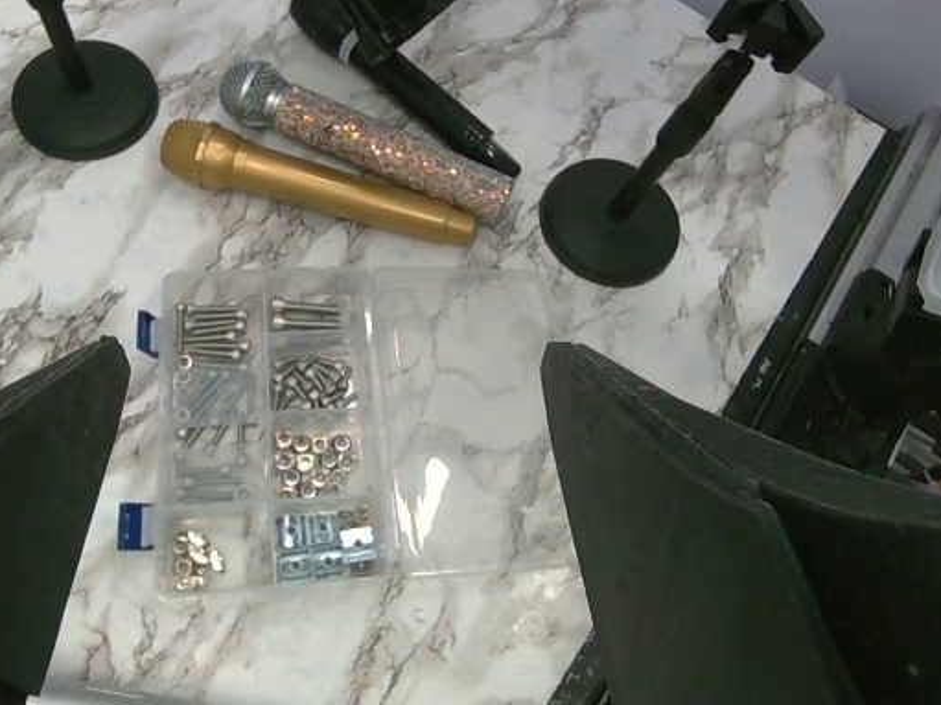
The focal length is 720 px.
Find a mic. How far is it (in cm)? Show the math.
Location: (260, 98)
Edges: (224, 79), (502, 209)
Size in pixels = sqrt((502 - 224)^2 + (209 - 79)^2) = 307 px
Actual size: about 23.0 cm
Depth = focal length * actual size / size in pixels = 720 * 23.0 / 307 = 53.9 cm
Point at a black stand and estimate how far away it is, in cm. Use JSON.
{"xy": [608, 216], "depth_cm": 55.3}
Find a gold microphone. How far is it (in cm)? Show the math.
Location: (207, 153)
Edges: (163, 139), (464, 244)
Size in pixels = sqrt((464 - 163)^2 + (244 - 139)^2) = 319 px
Actual size: about 23.0 cm
Depth = focal length * actual size / size in pixels = 720 * 23.0 / 319 = 51.9 cm
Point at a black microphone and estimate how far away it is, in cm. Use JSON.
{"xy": [317, 10], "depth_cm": 58.7}
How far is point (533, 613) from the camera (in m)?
0.44
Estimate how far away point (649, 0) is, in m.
0.69
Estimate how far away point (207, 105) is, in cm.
58.1
